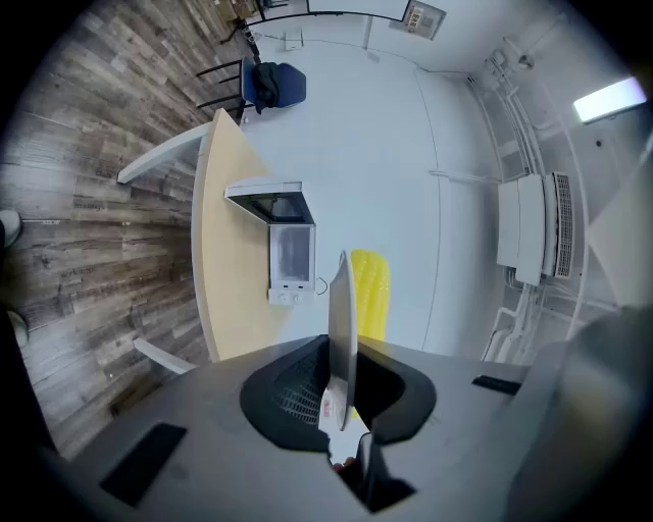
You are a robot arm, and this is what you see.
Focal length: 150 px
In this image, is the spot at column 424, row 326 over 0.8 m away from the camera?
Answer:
yes
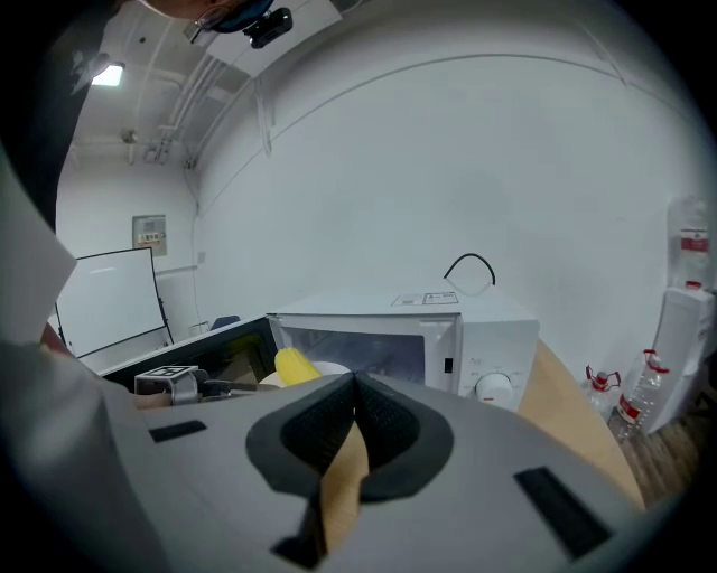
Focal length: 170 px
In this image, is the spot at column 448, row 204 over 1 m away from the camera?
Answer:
no
